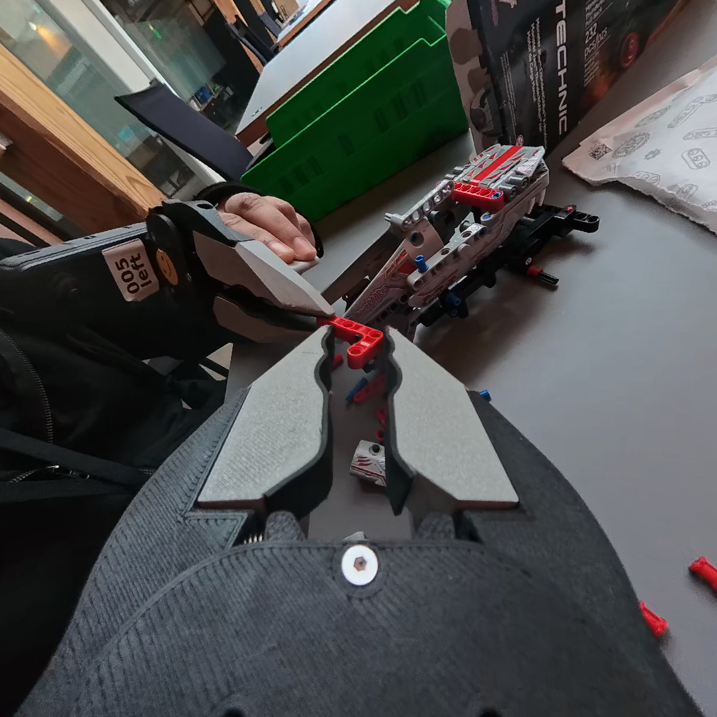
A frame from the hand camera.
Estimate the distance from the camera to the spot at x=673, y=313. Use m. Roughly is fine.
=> 0.16 meters
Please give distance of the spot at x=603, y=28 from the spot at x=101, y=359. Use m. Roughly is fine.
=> 0.55 meters
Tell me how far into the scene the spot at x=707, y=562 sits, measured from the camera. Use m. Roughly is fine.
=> 0.11 meters
